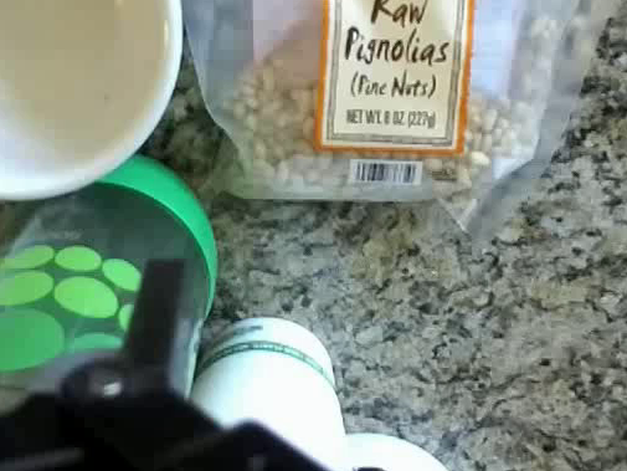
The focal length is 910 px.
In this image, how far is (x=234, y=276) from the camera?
41.7 centimetres

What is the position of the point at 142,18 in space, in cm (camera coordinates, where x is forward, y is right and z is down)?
(32.3, -6.2, -7.9)

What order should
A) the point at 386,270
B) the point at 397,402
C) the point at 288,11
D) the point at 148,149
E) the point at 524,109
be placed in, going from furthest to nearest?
1. the point at 397,402
2. the point at 386,270
3. the point at 148,149
4. the point at 524,109
5. the point at 288,11

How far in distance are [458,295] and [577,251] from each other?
0.055 metres

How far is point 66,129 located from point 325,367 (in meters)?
0.159

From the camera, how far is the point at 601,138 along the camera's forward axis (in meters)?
0.388

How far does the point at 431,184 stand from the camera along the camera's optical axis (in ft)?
1.192

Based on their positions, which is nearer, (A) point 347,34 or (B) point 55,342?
(B) point 55,342

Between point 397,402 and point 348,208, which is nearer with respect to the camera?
point 348,208

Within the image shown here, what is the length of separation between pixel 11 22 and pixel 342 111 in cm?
13.6

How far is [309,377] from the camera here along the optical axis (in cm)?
39.9

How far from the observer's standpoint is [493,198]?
39.7cm

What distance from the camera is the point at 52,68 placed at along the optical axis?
0.357 metres

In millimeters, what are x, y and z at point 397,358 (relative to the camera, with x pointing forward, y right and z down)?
(436, 39, 58)

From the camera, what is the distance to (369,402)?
44.7cm

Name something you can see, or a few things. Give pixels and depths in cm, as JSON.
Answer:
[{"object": "nut bag", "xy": [396, 40], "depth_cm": 33.4}]

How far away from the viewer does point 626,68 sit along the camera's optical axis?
1.228 feet

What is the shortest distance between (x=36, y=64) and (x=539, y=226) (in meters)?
0.225
